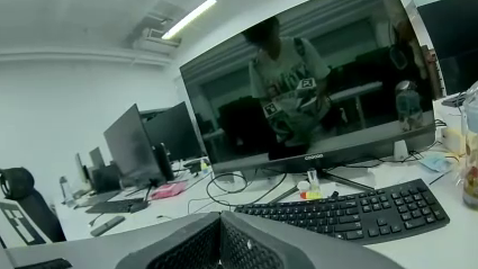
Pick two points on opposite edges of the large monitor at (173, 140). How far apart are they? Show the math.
Real span: about 34.8 cm
Edge pixels: (164, 112), (180, 159)
Apparent span = sqrt((180 - 164)^2 + (159 - 112)^2) = 50 px
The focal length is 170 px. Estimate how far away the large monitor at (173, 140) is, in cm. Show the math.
Distance from the camera = focal length * real span / apparent span = 170 * 34.8 / 50 = 118.3 cm
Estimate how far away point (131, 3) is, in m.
2.386
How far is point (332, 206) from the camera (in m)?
0.285
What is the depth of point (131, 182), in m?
1.062
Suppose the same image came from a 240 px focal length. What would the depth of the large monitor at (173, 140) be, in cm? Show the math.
Distance from the camera = focal length * real span / apparent span = 240 * 34.8 / 50 = 167.0 cm
